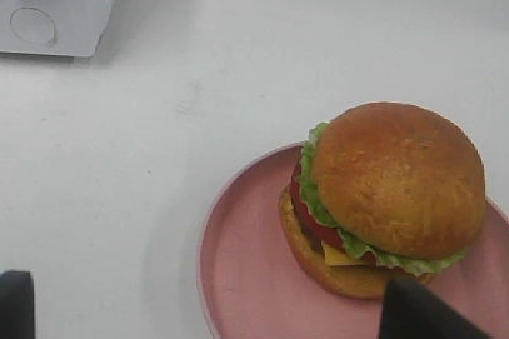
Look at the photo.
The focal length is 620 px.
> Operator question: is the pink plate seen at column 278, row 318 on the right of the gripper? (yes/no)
Yes
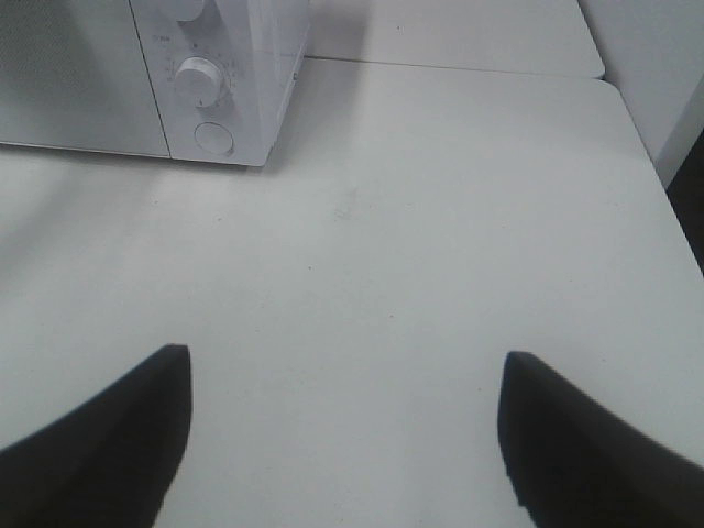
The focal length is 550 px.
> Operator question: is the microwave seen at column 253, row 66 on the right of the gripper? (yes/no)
No
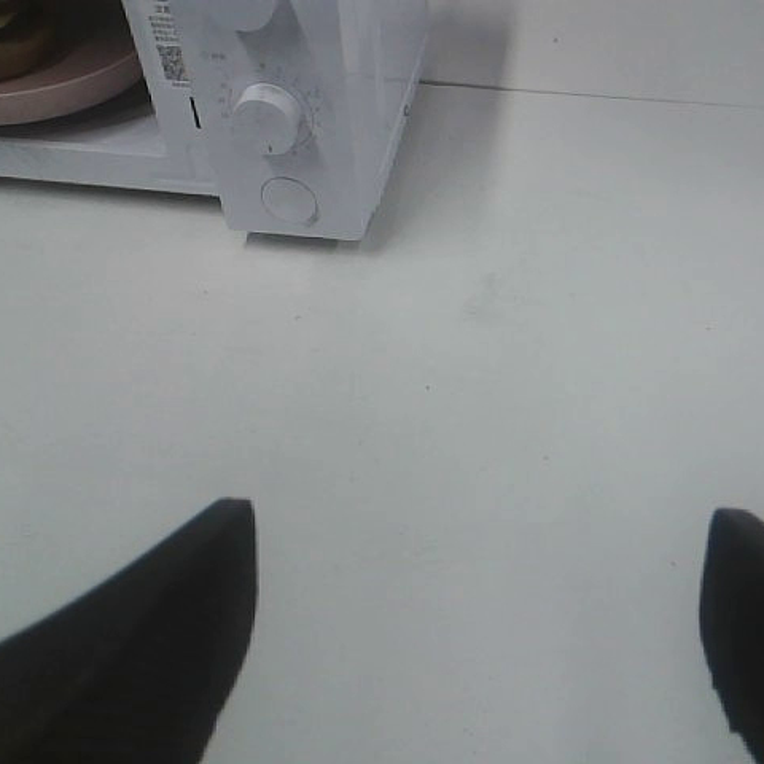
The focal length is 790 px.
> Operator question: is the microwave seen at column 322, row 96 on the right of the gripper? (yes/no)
No
